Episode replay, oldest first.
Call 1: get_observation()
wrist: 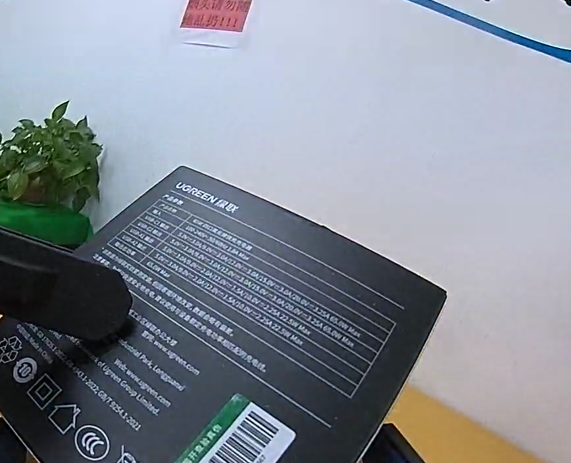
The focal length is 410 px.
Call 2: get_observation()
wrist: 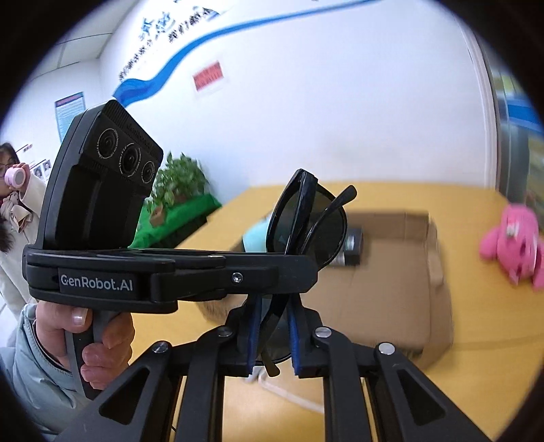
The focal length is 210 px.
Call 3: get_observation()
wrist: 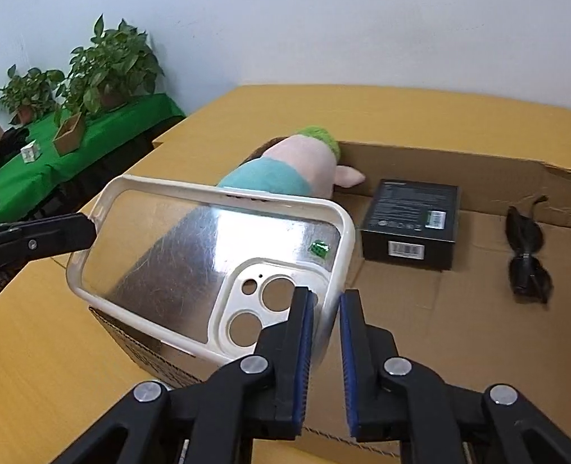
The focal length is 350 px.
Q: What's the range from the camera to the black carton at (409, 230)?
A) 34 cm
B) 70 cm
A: A
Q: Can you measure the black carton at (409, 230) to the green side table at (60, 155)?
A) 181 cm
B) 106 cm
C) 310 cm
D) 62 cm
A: B
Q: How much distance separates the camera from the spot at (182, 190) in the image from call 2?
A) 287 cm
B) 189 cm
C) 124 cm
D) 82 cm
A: C
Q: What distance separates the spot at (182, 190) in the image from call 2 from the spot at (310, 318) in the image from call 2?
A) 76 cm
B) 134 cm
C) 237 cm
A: B
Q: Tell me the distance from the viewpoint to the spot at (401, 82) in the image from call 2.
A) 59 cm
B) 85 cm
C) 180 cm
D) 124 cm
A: A
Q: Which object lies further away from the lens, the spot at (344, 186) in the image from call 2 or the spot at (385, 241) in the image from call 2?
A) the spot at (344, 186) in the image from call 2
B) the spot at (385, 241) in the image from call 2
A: A
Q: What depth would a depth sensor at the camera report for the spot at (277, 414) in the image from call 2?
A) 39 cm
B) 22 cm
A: B
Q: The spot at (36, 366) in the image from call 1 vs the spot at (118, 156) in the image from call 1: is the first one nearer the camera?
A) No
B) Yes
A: B
